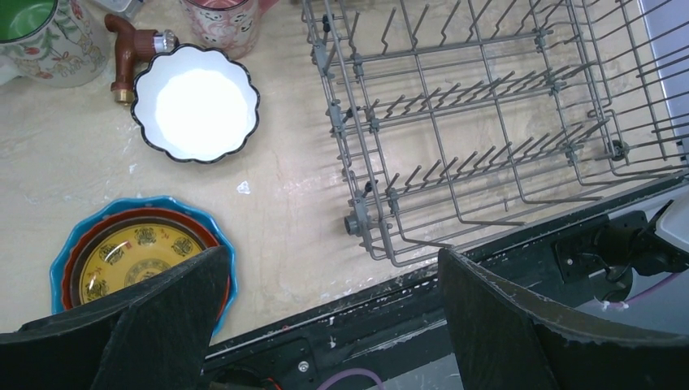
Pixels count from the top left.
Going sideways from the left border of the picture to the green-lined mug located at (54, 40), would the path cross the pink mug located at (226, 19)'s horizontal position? no
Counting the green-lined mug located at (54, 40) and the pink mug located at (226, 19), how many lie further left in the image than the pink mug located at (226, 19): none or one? one
